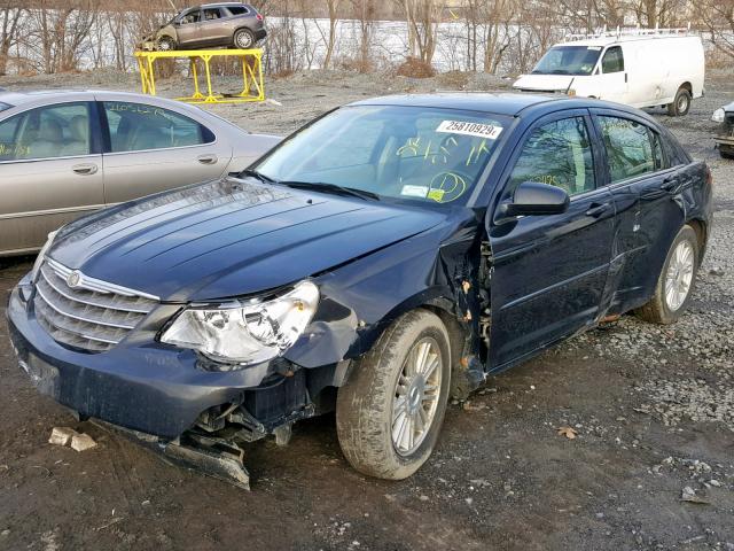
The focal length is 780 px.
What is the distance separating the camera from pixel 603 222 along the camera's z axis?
459cm

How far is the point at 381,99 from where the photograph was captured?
498 cm

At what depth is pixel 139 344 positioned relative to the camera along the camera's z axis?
2.97m

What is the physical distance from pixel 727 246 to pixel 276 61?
27.3m

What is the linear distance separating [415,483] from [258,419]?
36.7 inches

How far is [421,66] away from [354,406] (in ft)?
96.5

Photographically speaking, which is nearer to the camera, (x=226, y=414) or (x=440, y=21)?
(x=226, y=414)

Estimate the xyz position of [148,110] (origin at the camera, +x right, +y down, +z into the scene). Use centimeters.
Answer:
(-192, -145, 689)

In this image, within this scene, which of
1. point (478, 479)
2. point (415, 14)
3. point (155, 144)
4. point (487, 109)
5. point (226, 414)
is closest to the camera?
point (226, 414)

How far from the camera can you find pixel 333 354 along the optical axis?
3.03 meters

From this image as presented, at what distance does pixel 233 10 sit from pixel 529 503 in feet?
76.3

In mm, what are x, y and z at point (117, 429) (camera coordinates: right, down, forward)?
(-1000, 619, 3139)

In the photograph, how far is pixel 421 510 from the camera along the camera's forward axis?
3.30 metres

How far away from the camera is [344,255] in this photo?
326 cm

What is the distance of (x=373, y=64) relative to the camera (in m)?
32.5

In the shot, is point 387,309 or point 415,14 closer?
point 387,309

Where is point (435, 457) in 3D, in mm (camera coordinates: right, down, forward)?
(329, 876, 3773)

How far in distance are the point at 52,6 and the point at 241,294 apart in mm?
33202

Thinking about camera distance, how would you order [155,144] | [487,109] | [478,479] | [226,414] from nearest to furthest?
[226,414] < [478,479] < [487,109] < [155,144]

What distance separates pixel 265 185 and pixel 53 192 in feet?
8.92

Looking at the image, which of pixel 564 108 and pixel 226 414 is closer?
pixel 226 414

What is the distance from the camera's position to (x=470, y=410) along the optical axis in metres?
4.29

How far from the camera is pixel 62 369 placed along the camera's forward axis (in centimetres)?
311
